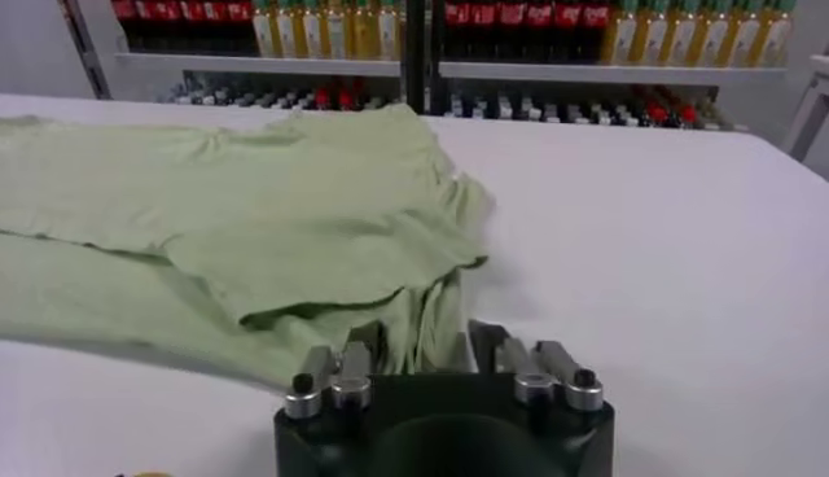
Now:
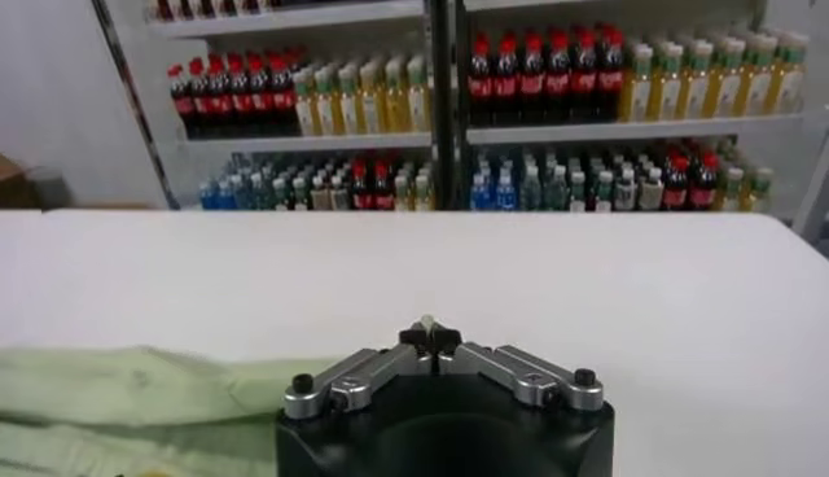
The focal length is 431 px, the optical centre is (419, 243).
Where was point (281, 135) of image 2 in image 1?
[236, 53]
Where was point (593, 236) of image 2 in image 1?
[563, 143]
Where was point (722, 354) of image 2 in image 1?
[698, 252]
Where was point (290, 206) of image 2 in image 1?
hidden
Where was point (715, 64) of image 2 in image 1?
[704, 7]
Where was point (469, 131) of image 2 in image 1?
[442, 63]
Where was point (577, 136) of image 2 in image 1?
[555, 77]
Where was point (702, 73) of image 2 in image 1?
[690, 15]
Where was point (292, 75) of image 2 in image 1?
out of view
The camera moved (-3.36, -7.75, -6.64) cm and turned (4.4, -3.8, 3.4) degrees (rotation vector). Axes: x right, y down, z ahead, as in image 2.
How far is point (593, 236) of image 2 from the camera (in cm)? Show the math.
In image 1: (563, 143)
Lens distortion: small
Corrected for the turn = (563, 143) rotated by (-4.4, 3.8, -3.4) degrees = (588, 166)
Shift in y = 166 - 236 = -70 px
Pixels from centre = 166 - 243 = -77 px
Depth = (focal length * move down - pixels from centre * move ahead) / shift = (431 * (-7.75) - (-77) * (-6.64)) / (-70) = (-3340.25 - 511.28) / (-70) = -3851.53 / (-70) = 55.0 cm
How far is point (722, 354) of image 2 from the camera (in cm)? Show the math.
In image 1: (698, 252)
Lens distortion: small
Corrected for the turn = (698, 252) rotated by (-4.4, 3.8, -3.4) degrees = (742, 268)
Shift in y = 268 - 354 = -86 px
Pixels from centre = 268 - 243 = 25 px
Depth = (focal length * move down - pixels from centre * move ahead) / shift = (431 * (-7.75) - 25 * (-6.64)) / (-86) = (-3340.25 - (-166)) / (-86) = -3174.25 / (-86) = 36.9 cm
